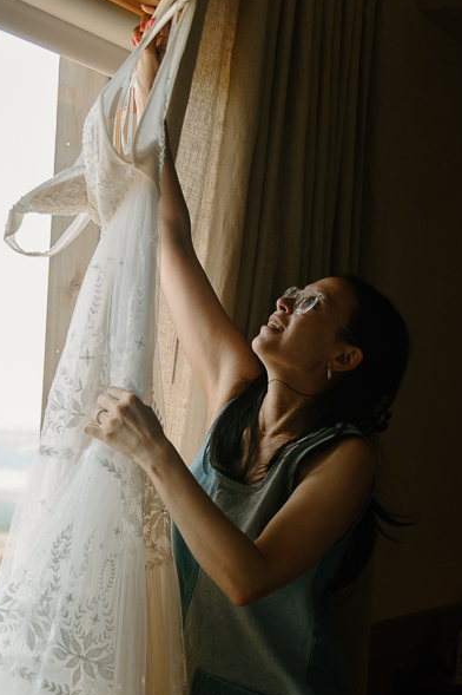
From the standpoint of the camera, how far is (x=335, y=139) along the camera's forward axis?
7.55 feet

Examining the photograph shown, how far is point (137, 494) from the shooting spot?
145 cm

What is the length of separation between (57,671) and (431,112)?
2.27 m

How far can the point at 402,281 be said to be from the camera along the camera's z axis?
9.75ft

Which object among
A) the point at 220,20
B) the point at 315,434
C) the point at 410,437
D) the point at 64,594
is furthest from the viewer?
the point at 410,437

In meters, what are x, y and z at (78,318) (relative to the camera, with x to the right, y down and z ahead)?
(-0.23, -0.04, 1.54)

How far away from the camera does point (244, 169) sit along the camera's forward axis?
6.58 ft

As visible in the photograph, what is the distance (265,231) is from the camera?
207cm

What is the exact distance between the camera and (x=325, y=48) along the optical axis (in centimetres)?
227

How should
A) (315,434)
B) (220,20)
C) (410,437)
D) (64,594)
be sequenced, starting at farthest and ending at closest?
1. (410,437)
2. (220,20)
3. (315,434)
4. (64,594)

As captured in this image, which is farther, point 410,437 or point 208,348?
point 410,437

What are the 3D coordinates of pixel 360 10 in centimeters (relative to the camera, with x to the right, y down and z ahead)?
(29, -75, 239)

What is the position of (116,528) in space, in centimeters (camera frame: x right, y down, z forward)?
(-16, 25, 141)

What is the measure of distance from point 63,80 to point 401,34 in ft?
4.32

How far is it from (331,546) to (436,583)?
167 centimetres

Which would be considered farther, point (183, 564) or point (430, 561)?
point (430, 561)

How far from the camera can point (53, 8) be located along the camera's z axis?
5.94ft

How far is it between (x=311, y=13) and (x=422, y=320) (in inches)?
44.9

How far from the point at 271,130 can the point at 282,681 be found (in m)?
1.10

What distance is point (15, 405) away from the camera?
1842mm

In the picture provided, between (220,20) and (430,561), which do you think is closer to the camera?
(220,20)

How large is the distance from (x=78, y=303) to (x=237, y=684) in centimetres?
64

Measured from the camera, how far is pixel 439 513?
3.17 m
